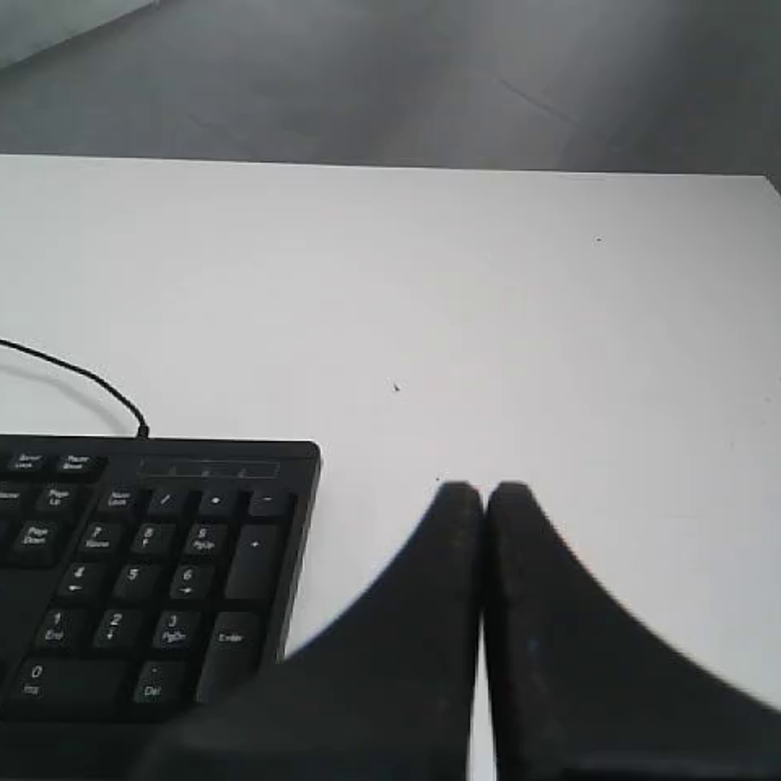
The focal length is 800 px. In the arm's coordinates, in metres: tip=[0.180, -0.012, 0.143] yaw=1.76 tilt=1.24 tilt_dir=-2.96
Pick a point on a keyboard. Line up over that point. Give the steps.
Keyboard: at (119, 570)
Spot straight below the gripper: below the picture
Offset right in the picture ≈ -0.123 m
Offset up in the picture ≈ 0.109 m
Picture right, in the arm's axes = (cos(yaw), sin(yaw)) = (cos(1.76), sin(1.76)) = (-0.188, 0.982)
Picture up, in the arm's axes = (-sin(yaw), cos(yaw)) = (-0.982, -0.188)
Move = offset right × picture right + offset up × picture up = -0.123 × (-0.188, 0.982) + 0.109 × (-0.982, -0.188) = (-0.084, -0.141) m
Goal = tip + move = (0.180, -0.012) + (-0.084, -0.141) = (0.096, -0.153) m
Distance to move = √((-0.084)² + (-0.141)²) = 0.164 m
Lined up before the move (within 0.02 m)? 0.164 ≥ 0.02, so no
